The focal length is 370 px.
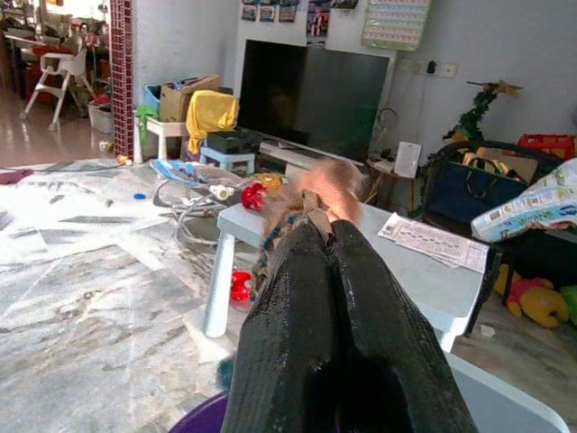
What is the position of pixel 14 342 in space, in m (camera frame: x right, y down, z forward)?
(-0.809, 0.384, 1.081)

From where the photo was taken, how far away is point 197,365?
1094mm

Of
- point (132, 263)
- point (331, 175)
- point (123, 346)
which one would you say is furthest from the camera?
point (132, 263)

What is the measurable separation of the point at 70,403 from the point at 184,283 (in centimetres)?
56.8

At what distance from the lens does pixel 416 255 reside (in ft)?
3.292

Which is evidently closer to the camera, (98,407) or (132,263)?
(98,407)

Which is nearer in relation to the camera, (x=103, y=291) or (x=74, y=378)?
(x=74, y=378)

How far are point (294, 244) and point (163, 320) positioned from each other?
4.244ft

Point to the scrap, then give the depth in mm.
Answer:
(316,195), 128 mm

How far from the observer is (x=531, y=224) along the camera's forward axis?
1247mm

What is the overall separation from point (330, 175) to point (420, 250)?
975mm

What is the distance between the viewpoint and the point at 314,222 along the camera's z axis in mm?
103

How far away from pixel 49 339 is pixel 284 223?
128.3cm

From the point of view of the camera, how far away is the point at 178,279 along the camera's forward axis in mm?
1461

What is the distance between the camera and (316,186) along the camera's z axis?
133 millimetres

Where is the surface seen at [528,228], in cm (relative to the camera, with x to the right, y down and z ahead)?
(83.6, 5.6, 126.5)

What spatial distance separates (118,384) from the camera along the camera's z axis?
1000 millimetres

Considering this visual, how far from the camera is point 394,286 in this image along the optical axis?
0.068 metres
